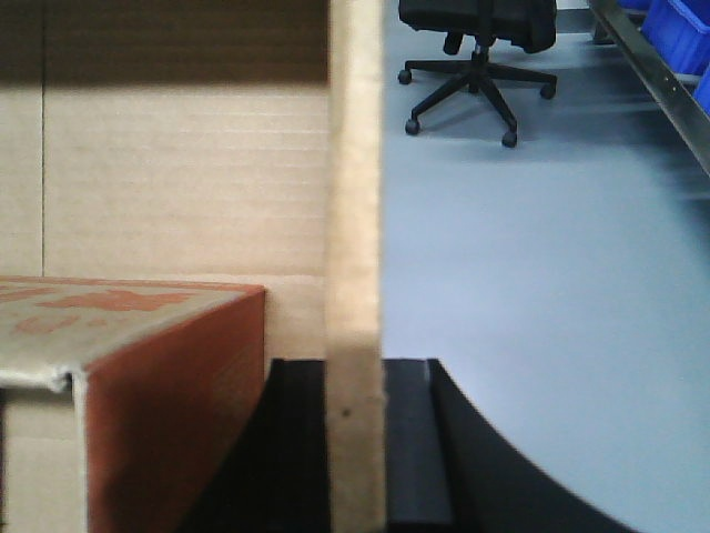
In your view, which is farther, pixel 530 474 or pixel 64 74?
pixel 64 74

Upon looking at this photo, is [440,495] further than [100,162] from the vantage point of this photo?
No

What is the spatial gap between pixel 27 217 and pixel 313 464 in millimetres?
246

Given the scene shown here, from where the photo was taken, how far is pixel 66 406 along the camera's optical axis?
233mm

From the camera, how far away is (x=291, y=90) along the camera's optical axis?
257mm

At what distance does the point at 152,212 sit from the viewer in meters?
0.262

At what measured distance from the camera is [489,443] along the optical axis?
3.08 inches

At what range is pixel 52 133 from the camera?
269mm

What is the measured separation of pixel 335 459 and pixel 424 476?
0.045 ft

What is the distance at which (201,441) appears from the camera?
203mm

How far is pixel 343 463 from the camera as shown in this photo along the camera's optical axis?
7.2 centimetres

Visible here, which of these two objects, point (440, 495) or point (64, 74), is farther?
point (64, 74)

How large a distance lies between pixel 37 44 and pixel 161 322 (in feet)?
0.614

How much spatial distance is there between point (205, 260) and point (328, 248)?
181 mm

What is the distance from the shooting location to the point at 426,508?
0.072 meters

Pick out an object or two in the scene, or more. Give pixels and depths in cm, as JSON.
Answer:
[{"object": "orange-red box", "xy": [145, 368], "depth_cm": 15.8}]

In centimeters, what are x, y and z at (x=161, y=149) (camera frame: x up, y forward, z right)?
(4.6, 25.3, -8.8)

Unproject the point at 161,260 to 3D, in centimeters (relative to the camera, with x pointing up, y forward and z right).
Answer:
(-0.5, 25.4, -8.9)
